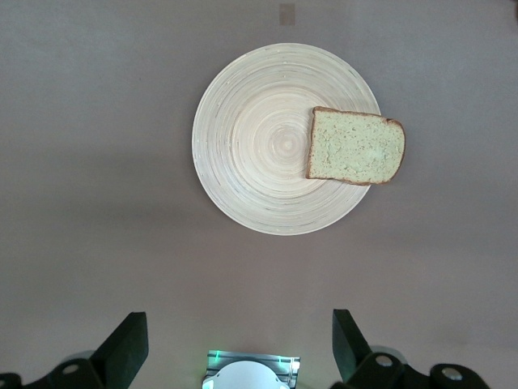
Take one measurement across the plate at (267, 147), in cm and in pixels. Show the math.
Actual span ≈ 30.3 cm
Opposite edges: (270, 233), (296, 44)
Span in the image = √((296 − 270)² + (233 − 44)²) = 191 px
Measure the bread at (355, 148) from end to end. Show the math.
Actual span ≈ 14.1 cm
Opposite edges: (310, 142), (403, 155)
Span in the image = √((403 − 310)² + (155 − 142)²) = 94 px
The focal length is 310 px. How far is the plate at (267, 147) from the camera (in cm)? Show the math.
Distance from the camera = focal length × actual span / span in the image = 310 × 30.3 / 191 = 49.2 cm
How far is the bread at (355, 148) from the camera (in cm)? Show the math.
Distance from the camera = focal length × actual span / span in the image = 310 × 14.1 / 94 = 46.5 cm
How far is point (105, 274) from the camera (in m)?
0.608
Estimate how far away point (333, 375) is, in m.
0.677
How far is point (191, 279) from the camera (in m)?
0.610
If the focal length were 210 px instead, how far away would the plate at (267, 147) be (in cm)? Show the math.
Distance from the camera = focal length × actual span / span in the image = 210 × 30.3 / 191 = 33.3 cm
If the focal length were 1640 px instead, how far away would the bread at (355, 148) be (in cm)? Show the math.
Distance from the camera = focal length × actual span / span in the image = 1640 × 14.1 / 94 = 246.0 cm
